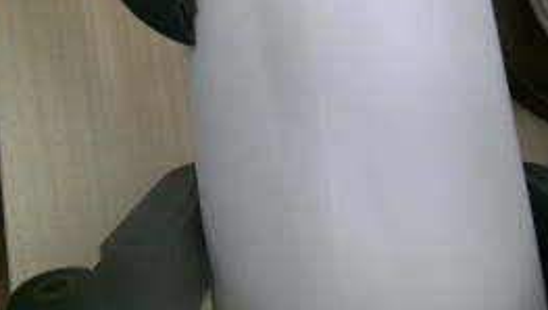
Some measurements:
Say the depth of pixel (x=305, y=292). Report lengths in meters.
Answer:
0.062 m
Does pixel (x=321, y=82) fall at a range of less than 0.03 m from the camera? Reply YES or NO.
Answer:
NO
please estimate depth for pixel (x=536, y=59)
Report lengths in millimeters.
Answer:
157 mm
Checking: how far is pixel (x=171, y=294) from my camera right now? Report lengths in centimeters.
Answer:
6.9 cm
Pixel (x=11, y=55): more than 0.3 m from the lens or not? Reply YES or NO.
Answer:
NO
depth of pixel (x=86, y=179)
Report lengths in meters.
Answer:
0.157 m
